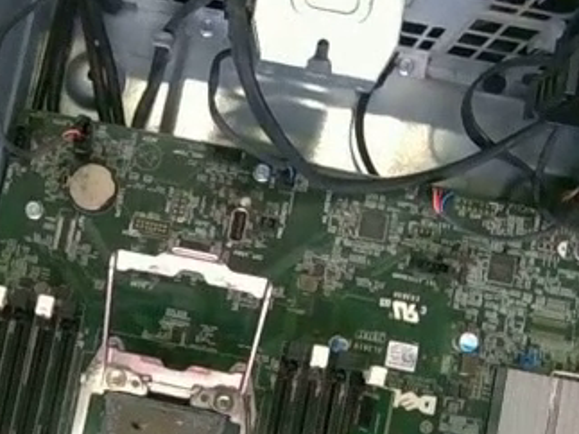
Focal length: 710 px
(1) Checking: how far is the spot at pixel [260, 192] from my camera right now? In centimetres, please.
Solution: 31.4 centimetres
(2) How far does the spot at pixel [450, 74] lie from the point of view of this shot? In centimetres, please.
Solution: 35.3 centimetres
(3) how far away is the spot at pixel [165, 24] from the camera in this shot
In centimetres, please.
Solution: 33.6 centimetres
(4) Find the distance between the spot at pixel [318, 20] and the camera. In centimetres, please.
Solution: 24.2 centimetres
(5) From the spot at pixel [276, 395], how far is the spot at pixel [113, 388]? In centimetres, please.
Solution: 6.9 centimetres
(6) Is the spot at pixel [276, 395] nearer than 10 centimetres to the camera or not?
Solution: no
